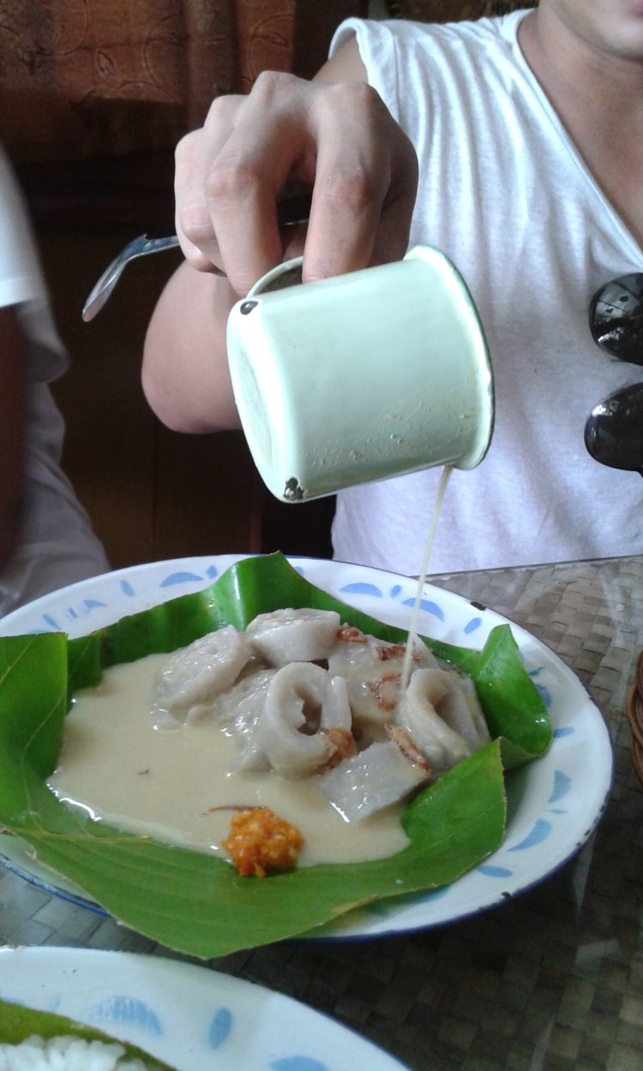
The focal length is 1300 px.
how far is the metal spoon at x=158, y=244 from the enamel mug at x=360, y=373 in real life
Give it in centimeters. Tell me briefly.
~15.5cm
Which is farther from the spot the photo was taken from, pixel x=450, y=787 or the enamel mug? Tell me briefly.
Pixel x=450, y=787 is farther.
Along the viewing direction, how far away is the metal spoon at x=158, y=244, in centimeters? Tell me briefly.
About 47.4cm from the camera.
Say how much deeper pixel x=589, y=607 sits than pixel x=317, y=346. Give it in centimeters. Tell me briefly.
Close to 18.9cm.
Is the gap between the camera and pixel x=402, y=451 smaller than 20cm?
no
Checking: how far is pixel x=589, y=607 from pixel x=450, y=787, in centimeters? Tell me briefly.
Somewhere around 14.8cm.
